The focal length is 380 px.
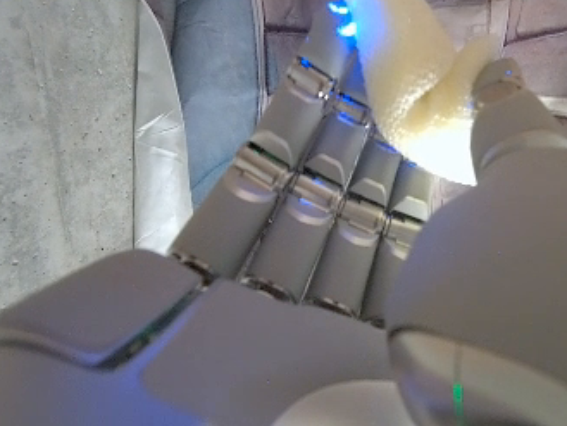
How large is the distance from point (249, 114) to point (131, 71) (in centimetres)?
17.7

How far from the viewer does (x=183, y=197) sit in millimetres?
685

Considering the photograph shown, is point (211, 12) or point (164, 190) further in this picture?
point (164, 190)

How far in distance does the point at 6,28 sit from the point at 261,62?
0.302m

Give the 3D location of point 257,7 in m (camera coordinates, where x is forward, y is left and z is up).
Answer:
(0.589, 0.032, 0.282)

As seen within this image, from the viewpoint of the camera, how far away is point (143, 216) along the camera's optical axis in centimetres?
69.5

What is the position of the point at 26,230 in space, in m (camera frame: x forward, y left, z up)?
(0.545, 0.305, -0.020)

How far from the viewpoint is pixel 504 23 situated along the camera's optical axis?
44.5cm

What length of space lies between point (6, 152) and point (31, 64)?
9.8 centimetres

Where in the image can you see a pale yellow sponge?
(409, 64)

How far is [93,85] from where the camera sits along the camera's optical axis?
59.0cm

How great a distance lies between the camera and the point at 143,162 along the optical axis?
2.197ft

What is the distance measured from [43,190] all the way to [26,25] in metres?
0.179

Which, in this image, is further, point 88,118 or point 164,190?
point 164,190

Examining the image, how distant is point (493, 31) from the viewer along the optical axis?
0.449 metres

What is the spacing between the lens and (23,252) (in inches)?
21.54

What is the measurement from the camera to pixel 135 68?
0.645 meters
